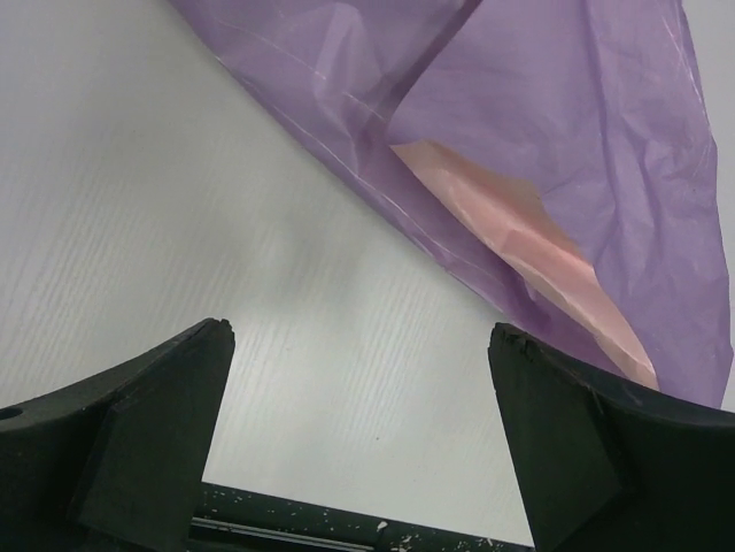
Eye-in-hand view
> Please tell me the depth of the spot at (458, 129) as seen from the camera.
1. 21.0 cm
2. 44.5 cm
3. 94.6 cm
1.
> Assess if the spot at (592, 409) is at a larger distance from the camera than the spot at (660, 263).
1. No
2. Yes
1.
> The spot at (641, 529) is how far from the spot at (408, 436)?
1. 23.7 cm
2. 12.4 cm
1.
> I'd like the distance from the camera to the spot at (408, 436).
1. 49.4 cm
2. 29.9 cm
2.
